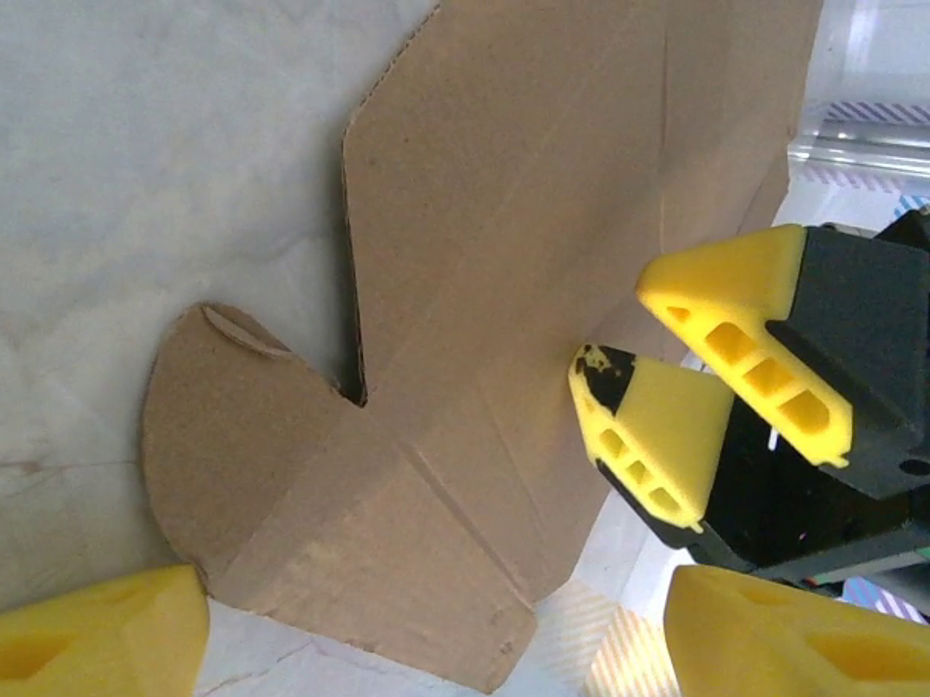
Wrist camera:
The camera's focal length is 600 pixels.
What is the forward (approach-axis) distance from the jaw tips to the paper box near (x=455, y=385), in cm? 6.1
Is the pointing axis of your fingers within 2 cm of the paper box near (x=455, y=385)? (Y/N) Y
